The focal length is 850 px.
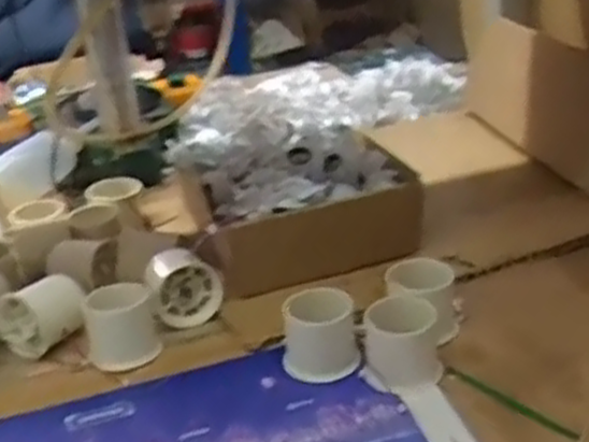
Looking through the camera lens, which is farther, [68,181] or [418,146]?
[418,146]

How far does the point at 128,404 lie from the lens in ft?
2.083

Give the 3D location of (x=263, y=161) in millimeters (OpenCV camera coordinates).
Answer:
(-28, -54, 780)

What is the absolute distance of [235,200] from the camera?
2.454 ft

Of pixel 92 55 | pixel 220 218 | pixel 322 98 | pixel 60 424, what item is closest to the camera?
pixel 60 424

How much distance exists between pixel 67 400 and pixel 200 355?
0.106 m

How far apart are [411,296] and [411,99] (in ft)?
1.825

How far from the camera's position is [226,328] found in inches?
27.29

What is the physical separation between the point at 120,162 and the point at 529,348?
1.727 feet

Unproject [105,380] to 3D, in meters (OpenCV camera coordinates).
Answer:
(-0.145, 0.122, 0.658)

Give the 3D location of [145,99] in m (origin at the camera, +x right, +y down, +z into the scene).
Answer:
(-0.199, -0.163, 1.144)

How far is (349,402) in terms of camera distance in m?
0.607

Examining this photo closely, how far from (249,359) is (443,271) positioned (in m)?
0.169

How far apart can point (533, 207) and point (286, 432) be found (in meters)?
0.349

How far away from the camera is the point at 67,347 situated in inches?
26.88

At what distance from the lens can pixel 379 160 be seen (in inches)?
31.92

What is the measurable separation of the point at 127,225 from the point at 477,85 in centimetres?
46.1

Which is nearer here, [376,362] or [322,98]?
[376,362]

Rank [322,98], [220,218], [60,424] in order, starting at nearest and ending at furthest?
[60,424], [220,218], [322,98]

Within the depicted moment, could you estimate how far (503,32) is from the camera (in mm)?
926

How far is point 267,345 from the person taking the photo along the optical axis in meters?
0.673

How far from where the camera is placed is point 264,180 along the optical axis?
0.752 m

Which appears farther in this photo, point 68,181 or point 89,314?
point 68,181
